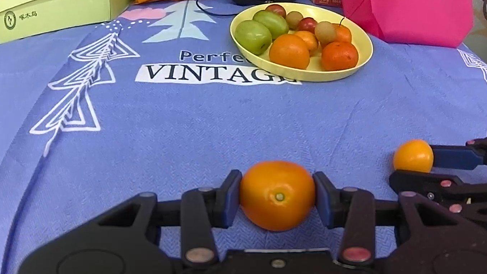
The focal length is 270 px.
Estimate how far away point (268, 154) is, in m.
0.197
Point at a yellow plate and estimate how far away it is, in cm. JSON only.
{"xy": [314, 73], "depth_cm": 26.8}
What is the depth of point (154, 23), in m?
0.348
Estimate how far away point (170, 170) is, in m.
0.172
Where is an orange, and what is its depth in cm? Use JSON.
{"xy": [276, 190], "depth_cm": 12.5}
